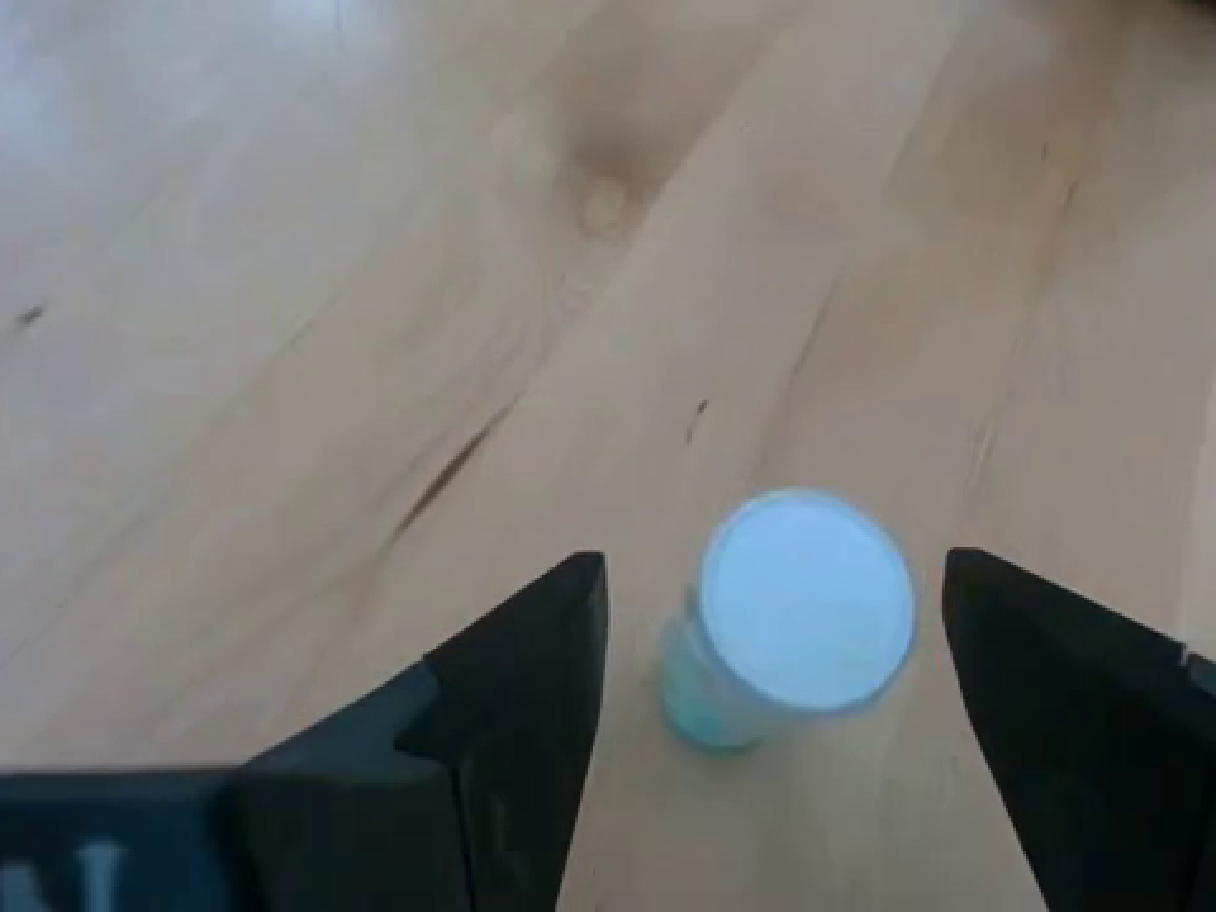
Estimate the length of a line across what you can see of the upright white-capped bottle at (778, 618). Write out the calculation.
Physical span ≈ 2.6 cm
Edge pixels: (739, 506), (813, 719)
Span in pixels = √((813 - 739)² + (719 - 506)²) = 225 px
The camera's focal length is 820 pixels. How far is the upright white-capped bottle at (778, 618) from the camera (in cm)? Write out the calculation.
Depth = focal length × physical span / span in pixels = 820 × 2.6 / 225 = 9.5 cm
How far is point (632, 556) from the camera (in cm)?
16.2
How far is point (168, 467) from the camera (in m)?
0.156
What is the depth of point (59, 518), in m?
0.149
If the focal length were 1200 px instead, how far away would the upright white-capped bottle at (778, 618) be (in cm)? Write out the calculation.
Depth = focal length × physical span / span in pixels = 1200 × 2.6 / 225 = 13.9 cm
